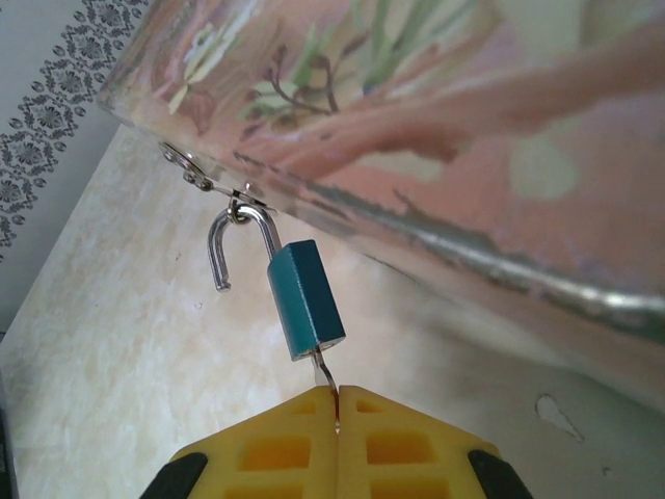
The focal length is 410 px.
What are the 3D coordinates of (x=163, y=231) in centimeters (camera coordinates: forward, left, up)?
(30.0, 12.5, 1.7)

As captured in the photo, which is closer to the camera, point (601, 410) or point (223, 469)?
point (223, 469)

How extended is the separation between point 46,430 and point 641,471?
0.360 m

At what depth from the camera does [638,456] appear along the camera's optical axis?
8.2cm

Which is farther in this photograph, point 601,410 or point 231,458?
point 601,410

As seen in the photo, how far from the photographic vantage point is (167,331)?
0.771 feet

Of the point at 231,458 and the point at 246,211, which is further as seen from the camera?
the point at 246,211

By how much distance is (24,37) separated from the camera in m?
0.546

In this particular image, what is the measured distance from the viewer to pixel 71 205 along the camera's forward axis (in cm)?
60.6

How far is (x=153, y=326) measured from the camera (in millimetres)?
250

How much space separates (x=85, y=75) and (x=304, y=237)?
1.960 ft

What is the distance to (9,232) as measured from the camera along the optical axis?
0.564 metres

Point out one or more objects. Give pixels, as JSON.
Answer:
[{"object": "key", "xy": [325, 370]}]

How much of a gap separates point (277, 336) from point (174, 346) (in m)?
0.085

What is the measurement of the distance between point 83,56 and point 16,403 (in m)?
0.485

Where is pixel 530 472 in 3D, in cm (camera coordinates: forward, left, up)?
(9.3, -4.6, -5.0)

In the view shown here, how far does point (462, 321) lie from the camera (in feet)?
0.390

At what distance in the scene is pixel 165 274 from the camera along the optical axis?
0.268 metres
